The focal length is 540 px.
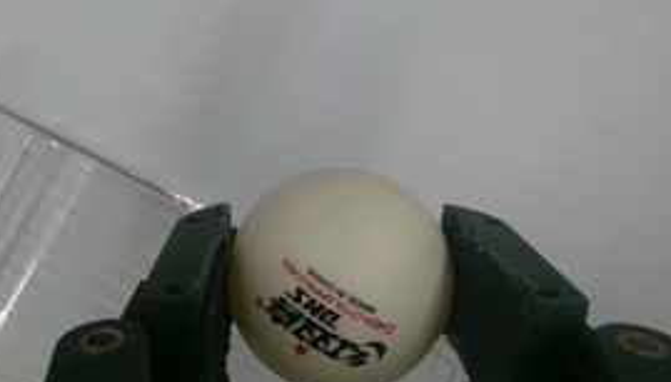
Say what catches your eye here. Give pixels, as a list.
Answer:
- white ping-pong ball [340, 283]

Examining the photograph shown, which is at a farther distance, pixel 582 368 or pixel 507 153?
pixel 507 153

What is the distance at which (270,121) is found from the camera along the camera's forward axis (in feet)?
0.912

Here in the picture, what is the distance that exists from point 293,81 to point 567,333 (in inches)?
8.93

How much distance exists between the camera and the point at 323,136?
0.274 m

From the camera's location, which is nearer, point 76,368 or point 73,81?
point 76,368

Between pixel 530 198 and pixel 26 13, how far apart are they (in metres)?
0.292

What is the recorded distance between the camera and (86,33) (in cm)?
29.6

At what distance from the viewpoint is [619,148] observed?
0.262m

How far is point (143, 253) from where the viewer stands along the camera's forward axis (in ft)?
0.881

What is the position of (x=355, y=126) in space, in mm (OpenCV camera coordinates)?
(9, -32, 274)

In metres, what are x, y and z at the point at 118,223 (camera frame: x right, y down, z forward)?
(-0.113, 0.017, 0.273)

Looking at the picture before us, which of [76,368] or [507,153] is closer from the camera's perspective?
[76,368]

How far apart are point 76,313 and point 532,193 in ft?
0.766

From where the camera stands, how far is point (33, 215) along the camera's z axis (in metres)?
0.278

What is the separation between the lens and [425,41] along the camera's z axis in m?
0.278

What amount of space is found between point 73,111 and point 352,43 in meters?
0.156

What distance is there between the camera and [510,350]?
0.076m
